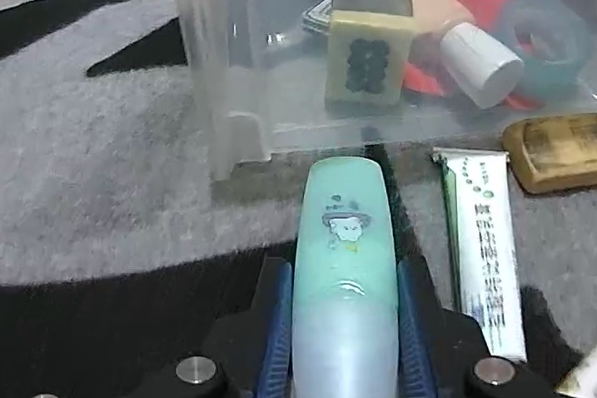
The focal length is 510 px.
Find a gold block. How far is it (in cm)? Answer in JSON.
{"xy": [569, 153], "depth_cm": 15.2}
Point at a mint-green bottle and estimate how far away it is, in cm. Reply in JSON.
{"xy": [344, 224], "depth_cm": 12.5}
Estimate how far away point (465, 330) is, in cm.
9.2
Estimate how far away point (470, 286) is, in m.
0.12
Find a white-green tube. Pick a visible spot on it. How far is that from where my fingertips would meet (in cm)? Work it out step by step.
Where the fingertips would meet: at (346, 278), depth ~ 13.1 cm
White-green tube: at (485, 249), depth ~ 12.5 cm
Ahead = object depth - fingertip depth = 12.5 - 13.1 = -0.6 cm
Right of the fingertips ~ 3.5 cm
Down from the fingertips ~ -0.8 cm
Distance = sqrt(ahead**2 + right**2 + down**2) = sqrt((-0.6)**2 + 3.5**2 + (-0.8)**2) = 3.6 cm
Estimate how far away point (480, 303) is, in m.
0.12
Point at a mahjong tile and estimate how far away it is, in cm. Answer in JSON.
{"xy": [369, 53], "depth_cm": 12.8}
